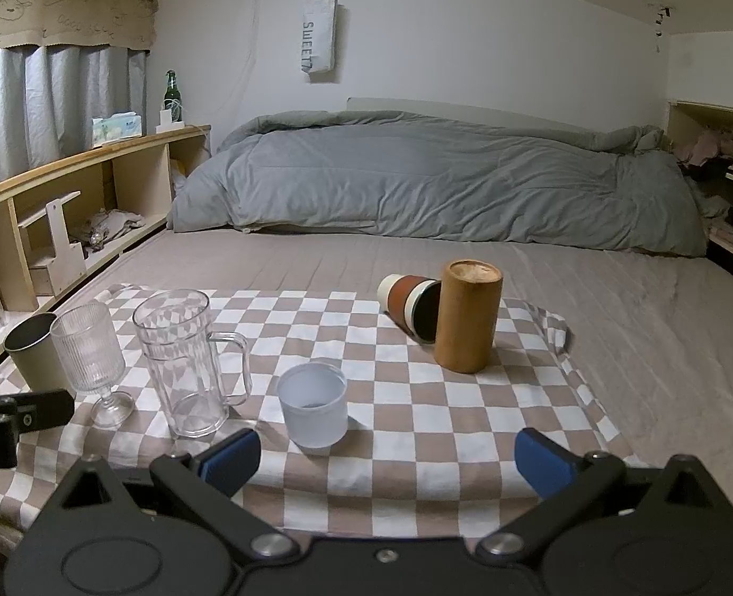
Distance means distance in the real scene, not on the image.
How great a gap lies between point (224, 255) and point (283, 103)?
75.4 cm

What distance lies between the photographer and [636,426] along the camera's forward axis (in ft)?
1.454

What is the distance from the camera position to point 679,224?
41.91 inches

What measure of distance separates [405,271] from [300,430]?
0.617m

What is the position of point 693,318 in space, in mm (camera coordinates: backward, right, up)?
(-708, 782, -30)

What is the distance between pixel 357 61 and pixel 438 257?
34.45 inches

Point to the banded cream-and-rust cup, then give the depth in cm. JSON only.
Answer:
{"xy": [409, 305], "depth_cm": 48.9}

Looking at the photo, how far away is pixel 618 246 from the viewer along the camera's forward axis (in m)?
1.105

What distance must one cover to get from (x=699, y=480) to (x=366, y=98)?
154.1cm

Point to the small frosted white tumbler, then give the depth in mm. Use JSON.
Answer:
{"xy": [312, 411], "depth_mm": 328}

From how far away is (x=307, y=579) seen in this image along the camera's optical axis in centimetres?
4.6

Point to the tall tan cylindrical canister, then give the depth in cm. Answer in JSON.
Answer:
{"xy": [467, 321], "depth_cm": 42.5}

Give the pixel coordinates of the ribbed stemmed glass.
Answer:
(91, 364)

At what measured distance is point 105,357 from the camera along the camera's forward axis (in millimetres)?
333

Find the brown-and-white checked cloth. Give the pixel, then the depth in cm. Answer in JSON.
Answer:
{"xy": [436, 417], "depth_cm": 38.5}

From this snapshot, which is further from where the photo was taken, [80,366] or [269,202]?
[269,202]

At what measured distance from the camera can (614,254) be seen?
42.80 inches

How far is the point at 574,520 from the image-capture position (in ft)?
0.179

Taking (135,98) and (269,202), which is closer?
(269,202)

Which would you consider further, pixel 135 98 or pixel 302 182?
pixel 135 98

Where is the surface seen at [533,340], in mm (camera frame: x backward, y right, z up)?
(-514, 232, -56)

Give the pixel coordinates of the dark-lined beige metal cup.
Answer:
(33, 356)

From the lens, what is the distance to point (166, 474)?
0.069 metres
